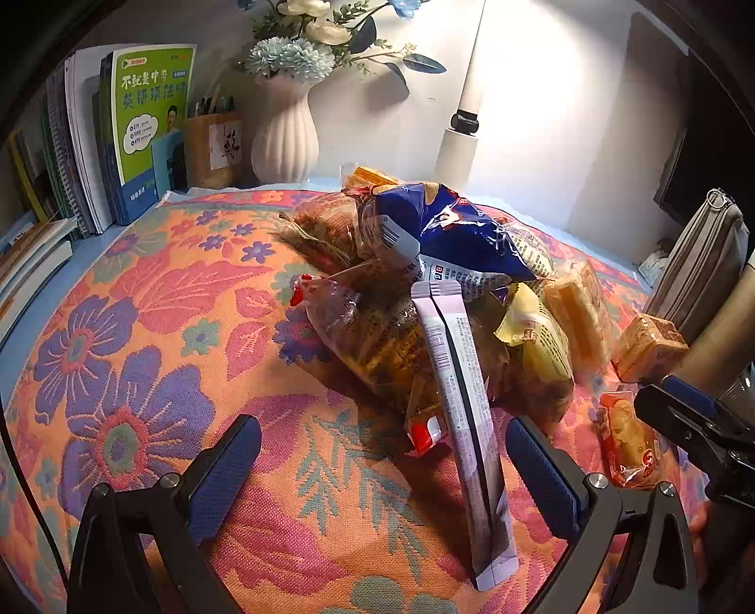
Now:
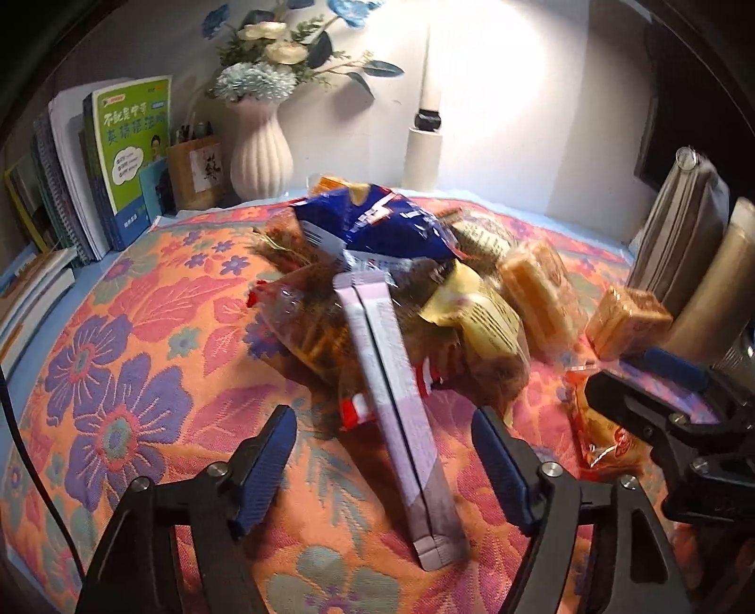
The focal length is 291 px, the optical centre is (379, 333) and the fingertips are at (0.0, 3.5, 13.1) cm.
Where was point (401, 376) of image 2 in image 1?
[478, 399]
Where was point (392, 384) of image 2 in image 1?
[472, 408]
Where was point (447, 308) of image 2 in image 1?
[516, 328]
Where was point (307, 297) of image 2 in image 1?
[363, 301]
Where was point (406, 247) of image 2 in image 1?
[477, 258]
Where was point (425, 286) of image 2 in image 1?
[484, 300]
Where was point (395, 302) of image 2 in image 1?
[468, 317]
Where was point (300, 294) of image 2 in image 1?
[355, 296]
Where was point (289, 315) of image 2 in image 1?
[343, 319]
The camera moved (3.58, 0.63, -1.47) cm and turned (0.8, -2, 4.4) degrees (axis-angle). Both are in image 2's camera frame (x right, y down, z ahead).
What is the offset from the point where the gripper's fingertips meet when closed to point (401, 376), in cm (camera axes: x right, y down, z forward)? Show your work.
In image 1: (478, 399)
Lens distortion: small
Without the rotation = (478, 399) rotated by (-0.8, 2, -4.4) degrees = (495, 396)
Disparity in x = 495 - 401 = 94 px
Pixels from centre = 495 - 379 = 116 px
Depth = (focal length * move right - pixels from centre * move ahead) / disparity = (291 * 3.58 - 116 * (-1.47)) / 94 = (1041.78 - (-170.52)) / 94 = 1212.3 / 94 = 12.9 cm
Right of the camera = (x - centre x) * depth / focal length = (401 - 379) * 12.9 / 291 = 1.0 cm
Down from the camera = (y - centre y) * depth / focal length = (376 - 333) * 12.9 / 291 = 1.9 cm
Offset = (right, down, depth) - fingertips = (1.0, 1.9, 12.9) - (0.0, 3.5, 13.1) = (1.0, -1.6, -0.2) cm
Between the fingers? maybe
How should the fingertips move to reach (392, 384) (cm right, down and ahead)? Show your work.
In image 1: (472, 408)
Lens distortion: small
Without the rotation = (472, 408) rotated by (-0.8, 2, -4.4) degrees = (489, 405)
Disparity in x = 489 - 392 = 97 px
Pixels from centre = 489 - 379 = 110 px
Depth = (focal length * move right - pixels from centre * move ahead) / disparity = (291 * 3.58 - 110 * (-1.47)) / 97 = (1041.78 - (-161.7)) / 97 = 1203.48 / 97 = 12.4 cm
Right of the camera = (x - centre x) * depth / focal length = (392 - 379) * 12.4 / 291 = 0.6 cm
Down from the camera = (y - centre y) * depth / focal length = (384 - 333) * 12.4 / 291 = 2.2 cm
Offset = (right, down, depth) - fingertips = (0.6, 2.2, 12.4) - (0.0, 3.5, 13.1) = (0.6, -1.3, -0.7) cm
Between the fingers? maybe
